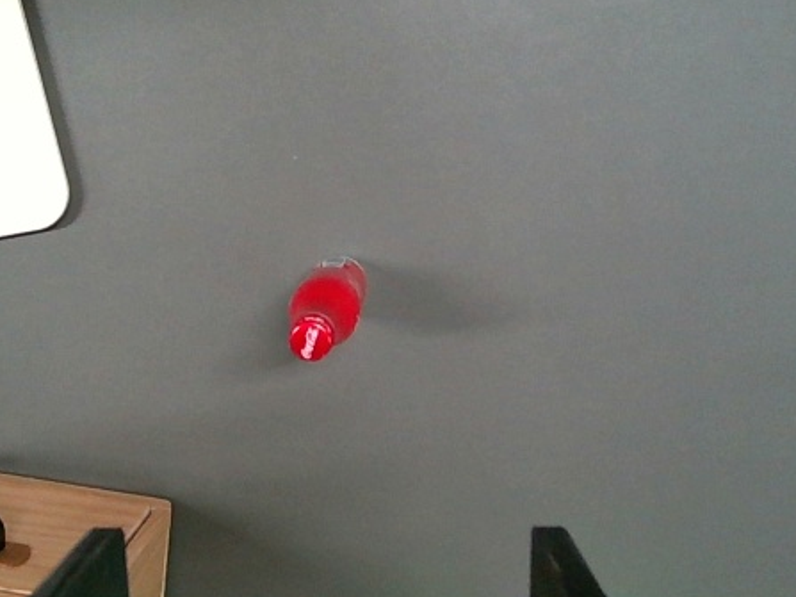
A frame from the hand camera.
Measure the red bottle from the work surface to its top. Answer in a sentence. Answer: It stands 0.180 metres high.
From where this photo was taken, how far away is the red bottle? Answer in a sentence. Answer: The depth is 0.464 metres.
